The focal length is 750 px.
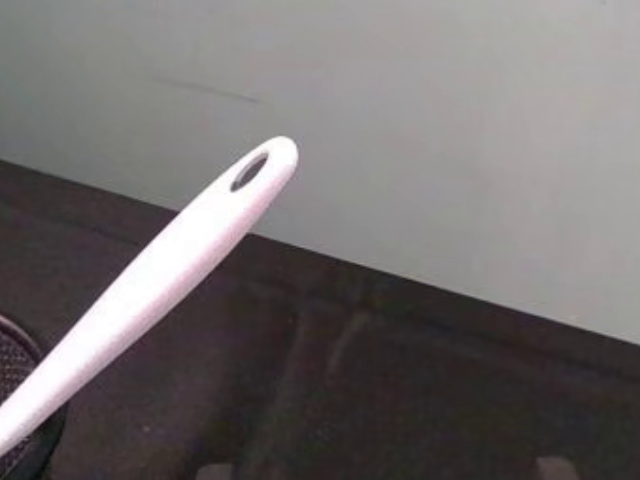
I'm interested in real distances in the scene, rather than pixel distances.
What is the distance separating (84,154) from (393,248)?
13.95 inches

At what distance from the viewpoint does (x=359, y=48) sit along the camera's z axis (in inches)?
26.51

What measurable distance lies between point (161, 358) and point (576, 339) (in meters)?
0.211

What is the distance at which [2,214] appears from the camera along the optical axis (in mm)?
404

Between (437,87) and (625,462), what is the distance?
41.8cm

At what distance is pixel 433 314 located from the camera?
0.389 metres

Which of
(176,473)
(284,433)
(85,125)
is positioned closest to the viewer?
(176,473)

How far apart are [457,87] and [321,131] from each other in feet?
0.458

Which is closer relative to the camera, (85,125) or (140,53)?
(140,53)

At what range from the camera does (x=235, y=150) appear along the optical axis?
2.503 ft

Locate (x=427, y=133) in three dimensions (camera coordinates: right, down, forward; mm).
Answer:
(101, -101, 696)

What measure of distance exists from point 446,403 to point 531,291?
43.9cm

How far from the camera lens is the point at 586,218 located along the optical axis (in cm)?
69.7

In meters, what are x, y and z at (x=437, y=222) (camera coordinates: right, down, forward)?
(0.117, -0.018, 0.742)

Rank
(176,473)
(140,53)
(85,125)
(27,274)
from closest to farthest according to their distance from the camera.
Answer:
(176,473), (27,274), (140,53), (85,125)

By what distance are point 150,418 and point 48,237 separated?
131 millimetres

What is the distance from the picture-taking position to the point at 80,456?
30.1 centimetres

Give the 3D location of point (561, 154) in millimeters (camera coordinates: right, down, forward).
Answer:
(220, -79, 671)

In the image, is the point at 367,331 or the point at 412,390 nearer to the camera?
the point at 412,390

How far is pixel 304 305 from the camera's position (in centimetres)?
38.4

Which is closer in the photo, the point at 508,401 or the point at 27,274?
the point at 508,401

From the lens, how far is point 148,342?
351mm

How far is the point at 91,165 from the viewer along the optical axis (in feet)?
2.706
